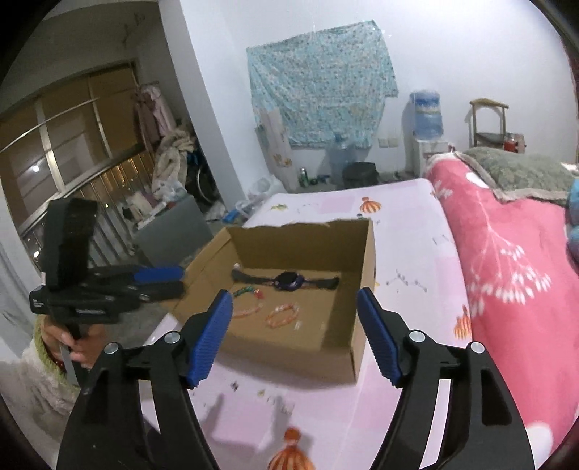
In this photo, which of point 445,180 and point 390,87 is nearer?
point 445,180

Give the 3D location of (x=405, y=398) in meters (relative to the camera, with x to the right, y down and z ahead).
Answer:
(0.032, 0.047, 0.047)

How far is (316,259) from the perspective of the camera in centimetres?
40.7

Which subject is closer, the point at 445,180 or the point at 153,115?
the point at 445,180

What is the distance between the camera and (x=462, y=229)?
352 mm

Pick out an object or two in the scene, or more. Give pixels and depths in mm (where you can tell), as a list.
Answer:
- open brown cardboard box [367,262]: 271 mm
- orange beaded bracelet [282,314]
- dark-strapped wristwatch [286,280]: 407 mm
- pale pink printed bedsheet [409,260]: 366 mm
- pink floral quilt [507,260]

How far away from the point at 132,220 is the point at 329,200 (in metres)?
1.744

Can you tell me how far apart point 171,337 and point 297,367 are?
209 mm

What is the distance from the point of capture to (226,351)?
12.10 inches

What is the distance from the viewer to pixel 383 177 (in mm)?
1827

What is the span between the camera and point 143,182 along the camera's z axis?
83.09 inches

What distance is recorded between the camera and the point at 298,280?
403 mm

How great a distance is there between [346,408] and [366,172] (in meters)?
1.601

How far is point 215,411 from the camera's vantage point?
0.233m

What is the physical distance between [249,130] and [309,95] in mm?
621

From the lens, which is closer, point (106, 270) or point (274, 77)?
point (106, 270)

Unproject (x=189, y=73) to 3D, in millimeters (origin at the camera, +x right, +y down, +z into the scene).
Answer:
(-841, -1299, 1258)

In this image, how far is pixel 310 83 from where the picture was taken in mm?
1572
